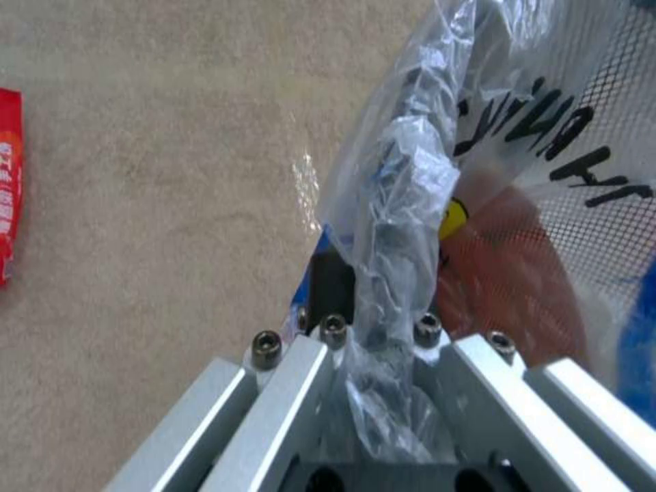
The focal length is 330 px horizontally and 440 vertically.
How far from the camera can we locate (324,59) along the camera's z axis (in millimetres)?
709

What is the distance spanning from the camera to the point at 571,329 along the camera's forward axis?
19.7 centimetres

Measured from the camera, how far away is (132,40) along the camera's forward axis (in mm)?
559

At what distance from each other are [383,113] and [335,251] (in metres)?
0.039

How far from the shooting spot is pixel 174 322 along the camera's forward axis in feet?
1.406

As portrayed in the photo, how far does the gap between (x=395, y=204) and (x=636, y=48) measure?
0.410 feet

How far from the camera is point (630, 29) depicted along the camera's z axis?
0.136 meters

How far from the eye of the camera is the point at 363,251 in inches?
4.00

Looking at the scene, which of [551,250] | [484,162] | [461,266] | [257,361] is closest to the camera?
[257,361]

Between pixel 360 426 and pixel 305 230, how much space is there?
0.459 meters

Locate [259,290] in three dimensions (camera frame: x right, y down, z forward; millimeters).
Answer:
(-100, 48, 481)

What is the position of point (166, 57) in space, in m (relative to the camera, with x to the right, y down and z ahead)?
(-0.280, -0.244, 0.571)

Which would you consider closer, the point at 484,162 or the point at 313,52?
the point at 484,162

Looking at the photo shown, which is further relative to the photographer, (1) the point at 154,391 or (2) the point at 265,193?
(2) the point at 265,193

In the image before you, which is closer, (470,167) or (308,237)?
(470,167)

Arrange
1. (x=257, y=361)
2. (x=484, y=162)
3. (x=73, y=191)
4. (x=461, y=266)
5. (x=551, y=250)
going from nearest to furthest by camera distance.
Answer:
(x=257, y=361), (x=484, y=162), (x=551, y=250), (x=461, y=266), (x=73, y=191)

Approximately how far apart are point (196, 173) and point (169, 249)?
10.2 cm

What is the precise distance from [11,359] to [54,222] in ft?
0.428

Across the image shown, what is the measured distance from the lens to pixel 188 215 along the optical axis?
48.5 centimetres

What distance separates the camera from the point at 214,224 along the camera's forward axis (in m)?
0.494

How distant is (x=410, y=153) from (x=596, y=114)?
11.7 cm

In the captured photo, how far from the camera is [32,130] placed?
45.2 cm

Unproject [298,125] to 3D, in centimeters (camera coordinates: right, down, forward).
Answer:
(-5.6, -16.8, 61.9)
